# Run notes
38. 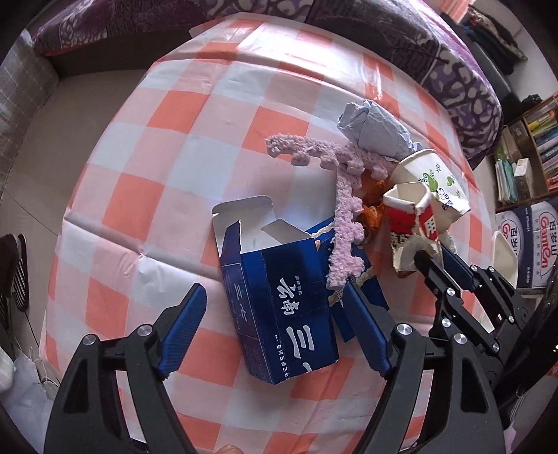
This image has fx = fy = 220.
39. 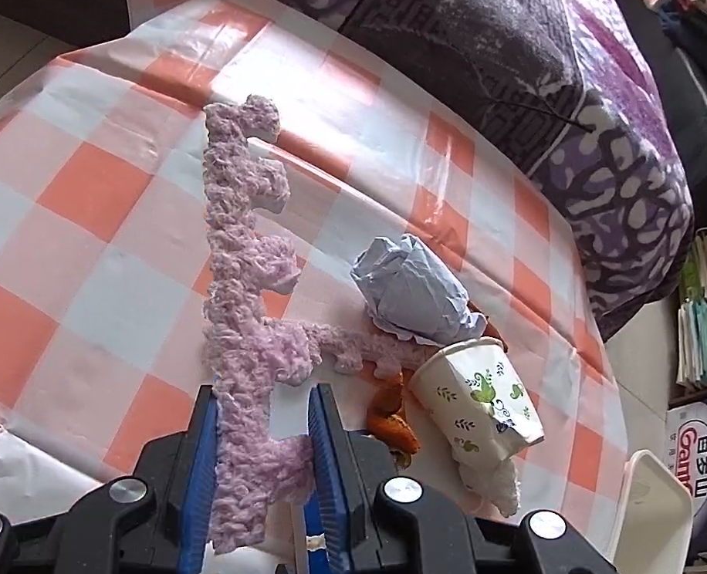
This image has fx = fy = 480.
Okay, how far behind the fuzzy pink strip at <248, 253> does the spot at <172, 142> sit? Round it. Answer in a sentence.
The distance from the camera to the spot at <172, 142> exceeds that to the fuzzy pink strip at <248, 253> by 6 inches.
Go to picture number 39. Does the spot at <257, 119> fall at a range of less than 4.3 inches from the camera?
No.
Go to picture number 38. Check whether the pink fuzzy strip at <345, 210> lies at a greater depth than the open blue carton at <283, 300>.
Yes.
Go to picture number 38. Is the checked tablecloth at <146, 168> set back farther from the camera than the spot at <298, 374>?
Yes.
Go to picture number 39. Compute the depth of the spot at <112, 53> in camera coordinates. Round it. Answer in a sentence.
The spot at <112, 53> is at a depth of 12 inches.
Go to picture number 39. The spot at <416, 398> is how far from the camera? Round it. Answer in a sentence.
Along the camera's viewing axis, the spot at <416, 398> is 12 inches out.
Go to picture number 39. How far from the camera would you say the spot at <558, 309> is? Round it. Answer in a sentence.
The scene depth at the spot at <558, 309> is 17 inches.
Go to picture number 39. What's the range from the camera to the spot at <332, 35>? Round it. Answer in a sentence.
The z-distance from the camera to the spot at <332, 35> is 17 inches.
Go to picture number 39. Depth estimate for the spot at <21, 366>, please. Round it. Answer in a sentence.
Looking through the camera, the spot at <21, 366> is about 8 inches away.
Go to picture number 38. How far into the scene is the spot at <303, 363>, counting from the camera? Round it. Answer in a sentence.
Seen from the camera, the spot at <303, 363> lies at a depth of 5 inches.
